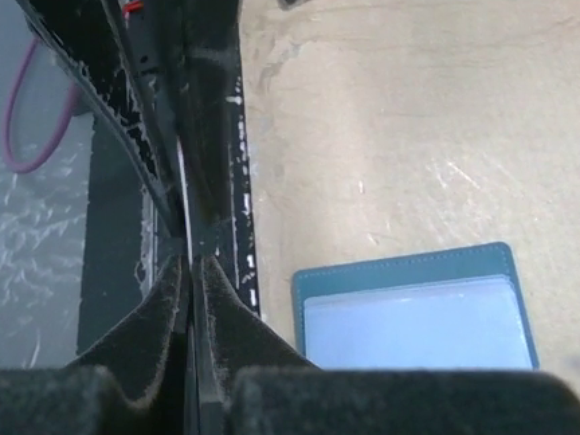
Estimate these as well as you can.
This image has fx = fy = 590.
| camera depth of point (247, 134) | 0.361 m |
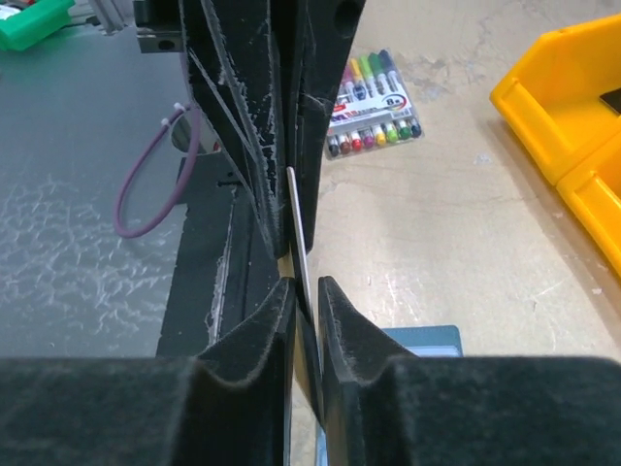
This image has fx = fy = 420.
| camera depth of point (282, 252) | 0.149 m |
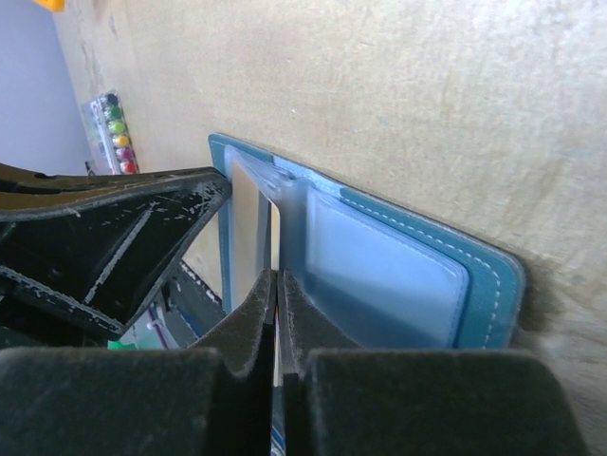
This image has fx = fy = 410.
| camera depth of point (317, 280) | 0.151 m |
